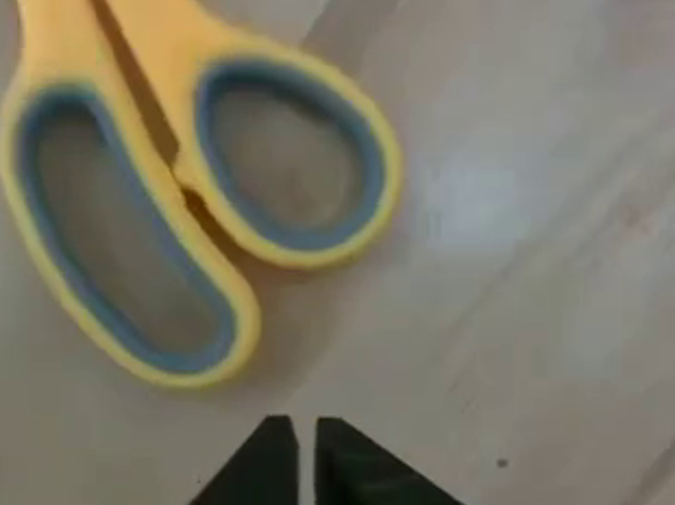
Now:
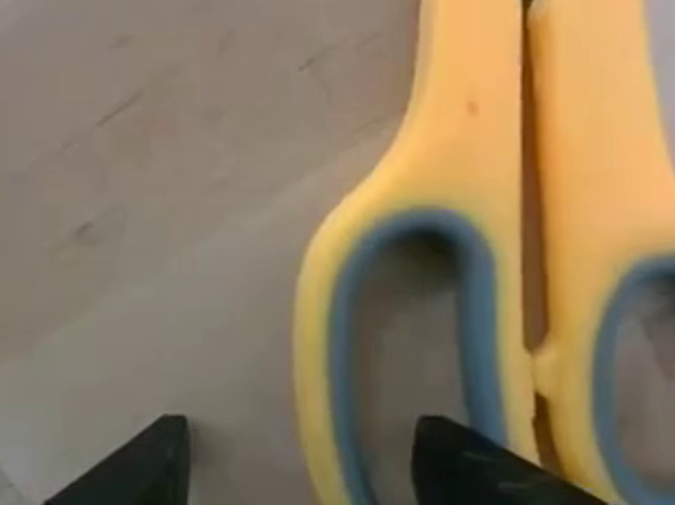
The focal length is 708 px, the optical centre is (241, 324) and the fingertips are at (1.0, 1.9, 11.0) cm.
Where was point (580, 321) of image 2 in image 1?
[183, 128]
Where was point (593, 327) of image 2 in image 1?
[193, 129]
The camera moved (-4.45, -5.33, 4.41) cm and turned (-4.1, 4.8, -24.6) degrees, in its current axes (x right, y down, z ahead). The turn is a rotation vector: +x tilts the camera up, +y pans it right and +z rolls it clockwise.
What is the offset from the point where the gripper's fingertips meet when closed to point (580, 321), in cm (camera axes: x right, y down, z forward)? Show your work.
Same point in image 1: (183, 128)
Lens distortion: small
Without the rotation = (183, 128) rotated by (4.1, -4.8, 24.6) degrees = (223, 53)
Shift in x = 223 - 580 = -357 px
Pixels from centre = 223 - 241 = -18 px
Depth = (focal length * move right - pixels from centre * move ahead) / shift = (708 * (-4.45) - (-18) * 4.41) / (-357) = (-3150.6 - (-79.38)) / (-357) = -3071.22 / (-357) = 8.6 cm
Right of the camera = (x - centre x) * depth / focal length = (580 - 241) * 8.6 / 708 = 4.1 cm
Down from the camera = (y - centre y) * depth / focal length = (321 - 324) * 8.6 / 708 = 0.0 cm
From the fingertips = (right, down, depth) - fingertips = (4.1, 0.0, 8.6) - (1.0, 1.9, 11.0) = (3.1, -1.9, -2.4) cm
Between the fingers? no
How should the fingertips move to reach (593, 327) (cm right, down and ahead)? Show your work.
Same point in image 1: (193, 129)
Lens distortion: small
Without the rotation = (193, 129) rotated by (4.1, -4.8, 24.6) degrees = (232, 59)
Shift in x = 232 - 593 = -361 px
Pixels from centre = 232 - 241 = -9 px
Depth = (focal length * move right - pixels from centre * move ahead) / shift = (708 * (-4.45) - (-9) * 4.41) / (-361) = (-3150.6 - (-39.69)) / (-361) = -3110.91 / (-361) = 8.6 cm
Right of the camera = (x - centre x) * depth / focal length = (593 - 241) * 8.6 / 708 = 4.3 cm
Down from the camera = (y - centre y) * depth / focal length = (327 - 324) * 8.6 / 708 = 0.0 cm
From the fingertips = (right, down, depth) - fingertips = (4.3, 0.0, 8.6) - (1.0, 1.9, 11.0) = (3.3, -1.9, -2.4) cm
Between the fingers? no
